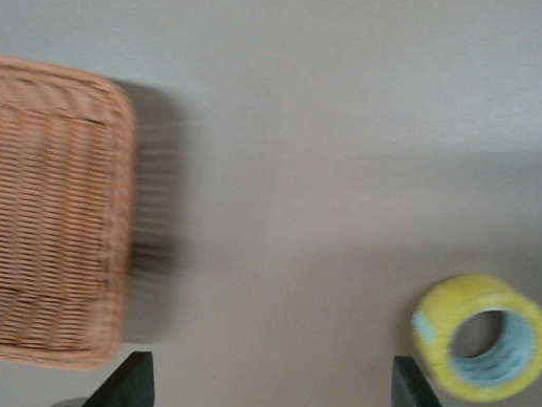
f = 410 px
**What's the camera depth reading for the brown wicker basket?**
about 388 millimetres

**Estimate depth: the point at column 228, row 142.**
about 374 millimetres

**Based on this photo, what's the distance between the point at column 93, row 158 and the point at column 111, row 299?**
about 128 millimetres

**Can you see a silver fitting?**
no

